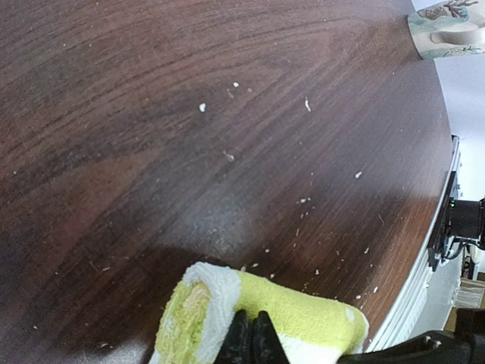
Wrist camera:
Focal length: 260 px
According to the wrist camera, the lime-green towel near column 319, row 329 sits relative to the claw's center line at 1.8 centimetres down.
From the lens, the lime-green towel near column 319, row 329 is about 10.6 centimetres away.
The lime-green towel near column 319, row 329 is positioned to the gripper's right.
